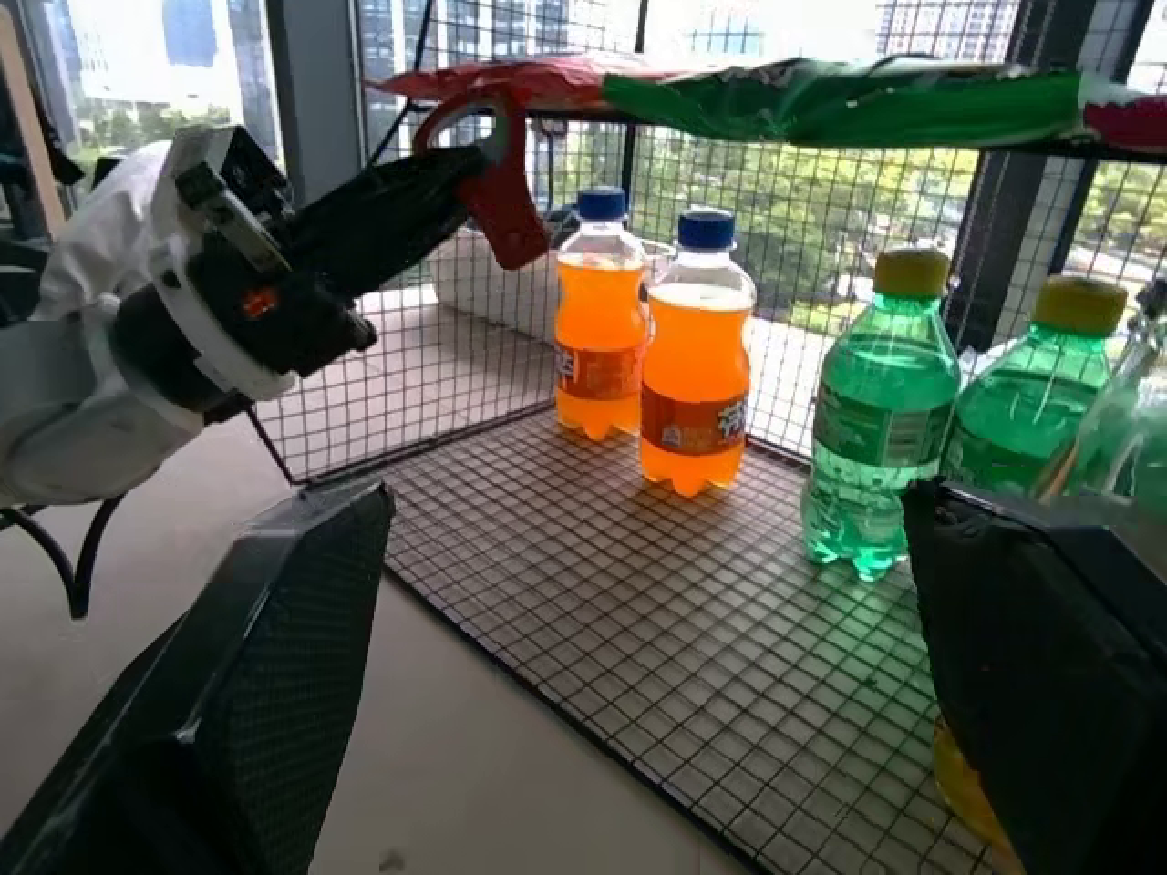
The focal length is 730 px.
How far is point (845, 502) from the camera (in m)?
0.324
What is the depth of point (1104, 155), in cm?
16.1
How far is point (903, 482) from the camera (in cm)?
30.7
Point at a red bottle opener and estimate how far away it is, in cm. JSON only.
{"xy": [496, 195], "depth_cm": 25.3}
